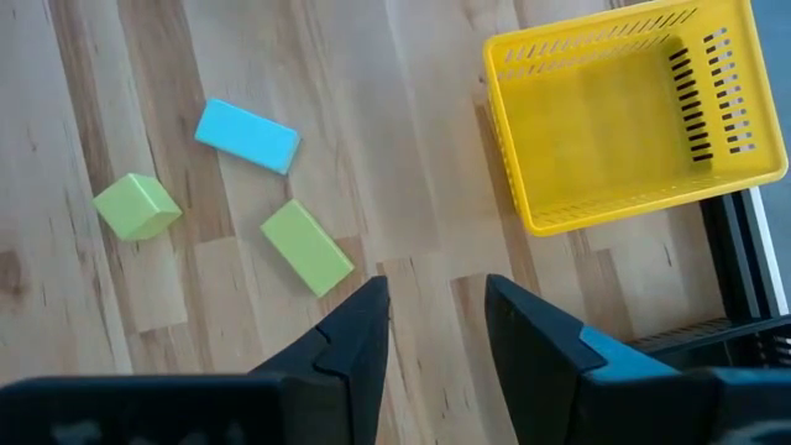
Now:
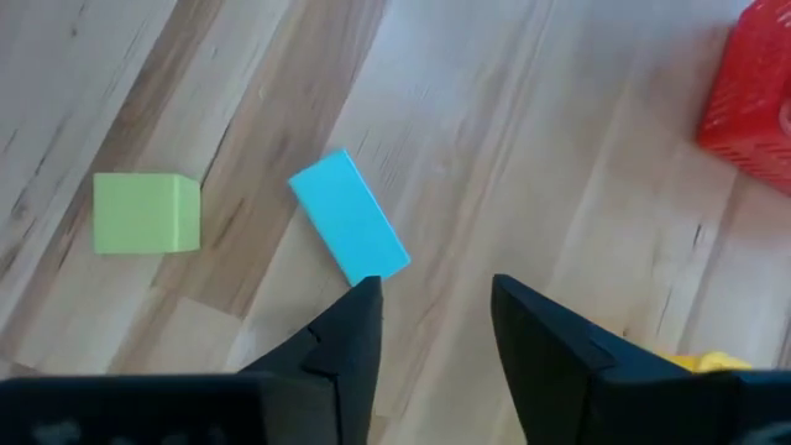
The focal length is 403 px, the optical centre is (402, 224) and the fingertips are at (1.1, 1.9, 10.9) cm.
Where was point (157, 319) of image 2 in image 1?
[190, 266]
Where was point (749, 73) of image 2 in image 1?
out of view
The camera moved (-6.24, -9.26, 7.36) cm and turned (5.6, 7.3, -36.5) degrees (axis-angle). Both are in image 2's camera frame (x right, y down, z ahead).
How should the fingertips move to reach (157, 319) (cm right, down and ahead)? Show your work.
In image 1: (190, 266)
Lens distortion: small
With the camera's turn undone = (190, 266) rotated by (-5.6, -7.3, 36.5) degrees = (129, 146)
Disparity in y = 146 - 319 = -173 px
Pixels from centre = 146 - 224 = -78 px
Depth = (focal length * move down - pixels from centre * move ahead) / disparity = (403 * (-9.26) - (-78) * 7.36) / (-173) = (-3731.78 - (-574.08)) / (-173) = -3157.7 / (-173) = 18.3 cm
Right of the camera ~ -11.3 cm
Down from the camera ~ 4.4 cm
Offset = (right, down, depth) - fingertips = (-11.3, 4.4, 18.3) - (1.1, 1.9, 10.9) = (-12.4, 2.5, 7.4) cm
Between the fingers? no
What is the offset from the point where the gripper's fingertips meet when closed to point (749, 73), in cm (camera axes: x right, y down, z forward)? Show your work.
In image 1: out of view, so can't triangulate
Depth by eye ~ 21.5 cm
Right of the camera ~ 18.7 cm
Down from the camera ~ -8.2 cm
Offset = (right, down, depth) - fingertips = (18.7, -8.2, 21.5) - (1.1, 1.9, 10.9) = (17.6, -10.1, 10.6) cm
Between the fingers? no
